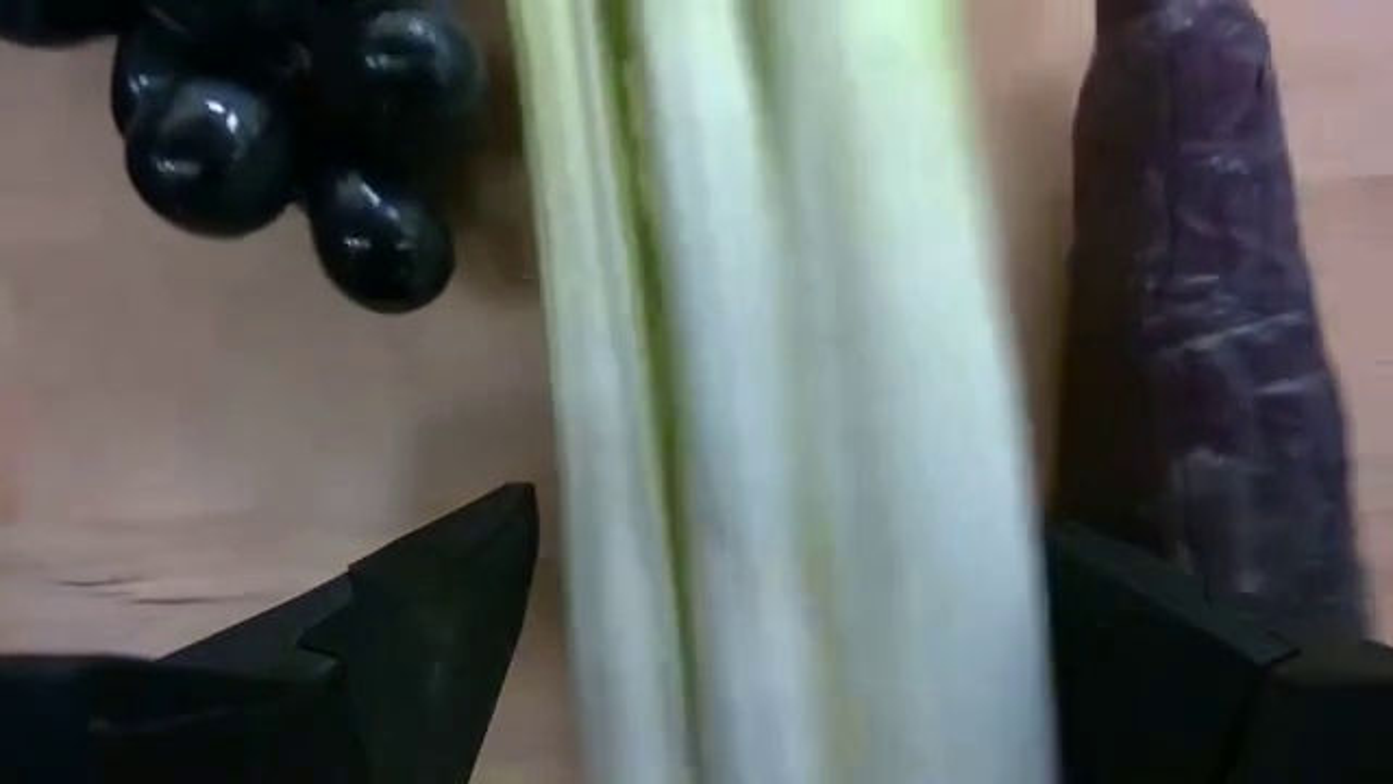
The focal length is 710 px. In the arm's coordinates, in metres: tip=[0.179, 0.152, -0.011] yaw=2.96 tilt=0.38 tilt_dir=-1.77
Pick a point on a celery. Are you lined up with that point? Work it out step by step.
Celery: pixel (784, 327)
Spot straight below the gripper: (765, 520)
Gap right in the image ~ 0.000 m
Gap up in the image ~ 0.027 m
Image right, in the arm's axes = (cos(yaw), sin(yaw)) = (cos(2.96), sin(2.96)) = (-0.984, 0.181)
Image up, in the arm's axes = (-sin(yaw), cos(yaw)) = (-0.181, -0.984)
Move = gap right * image right + gap up * image up = 0.000 * (-0.984, 0.181) + 0.027 * (-0.181, -0.984) = (-0.005, -0.027) m
Target = tip + move = (0.179, 0.152) + (-0.005, -0.027) = (0.174, 0.125) m
Length of the move = sqrt((-0.005)**2 + (-0.027)**2) = 0.027 m
Lined up (within 0.02 m)? 0.027 >= 0.02, so no
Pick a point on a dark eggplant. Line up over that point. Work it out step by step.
Dark eggplant: pixel (1209, 327)
Spot straight below the gripper: (765, 520)
Gap right in the image ~ 0.054 m
Gap up in the image ~ 0.027 m
Image right, in the arm's axes = (cos(yaw), sin(yaw)) = (cos(2.96), sin(2.96)) = (-0.984, 0.181)
Image up, in the arm's axes = (-sin(yaw), cos(yaw)) = (-0.181, -0.984)
Move = gap right * image right + gap up * image up = 0.054 * (-0.984, 0.181) + 0.027 * (-0.181, -0.984) = (-0.058, -0.017) m
Target = tip + move = (0.179, 0.152) + (-0.058, -0.017) = (0.121, 0.135) m
Length of the move = sqrt((-0.058)**2 + (-0.017)**2) = 0.060 m
Already lined up (within 0.02 m)? 0.060 >= 0.02, so no
